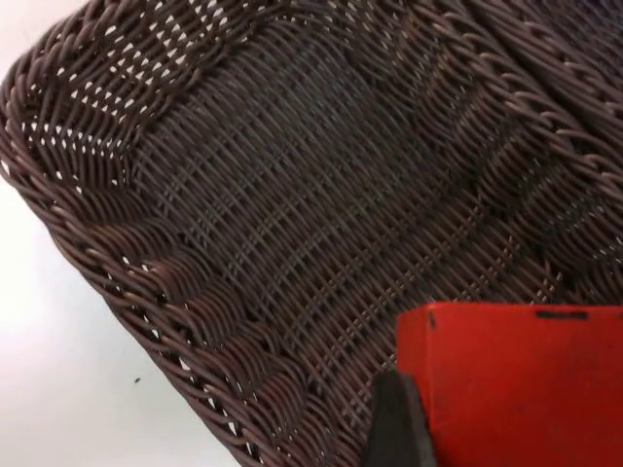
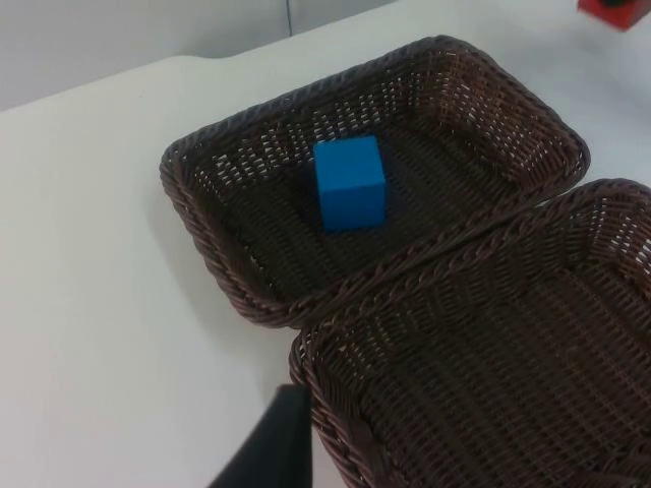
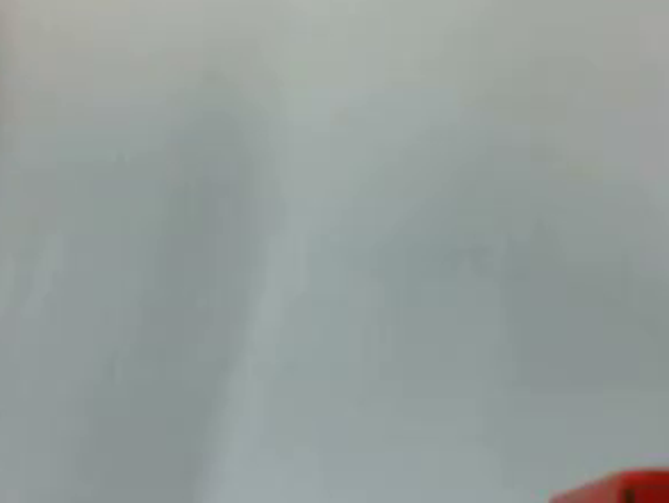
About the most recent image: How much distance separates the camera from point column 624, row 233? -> 24.9 centimeters
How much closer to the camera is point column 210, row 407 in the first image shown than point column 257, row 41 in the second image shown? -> 45.7 centimeters
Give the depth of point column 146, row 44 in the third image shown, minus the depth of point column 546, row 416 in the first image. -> 15.7 centimeters
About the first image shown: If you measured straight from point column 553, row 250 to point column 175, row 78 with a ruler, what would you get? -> 20.0 centimeters
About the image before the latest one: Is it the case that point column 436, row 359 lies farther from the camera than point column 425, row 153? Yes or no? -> no
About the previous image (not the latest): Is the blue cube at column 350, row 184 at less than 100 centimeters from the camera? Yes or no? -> yes
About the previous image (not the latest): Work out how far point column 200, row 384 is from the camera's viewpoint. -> 44.6 centimeters
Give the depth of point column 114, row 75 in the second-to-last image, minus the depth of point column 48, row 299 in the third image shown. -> 39.8 centimeters
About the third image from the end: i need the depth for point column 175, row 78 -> 29.8 centimeters
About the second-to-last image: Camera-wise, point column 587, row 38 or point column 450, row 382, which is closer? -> point column 450, row 382
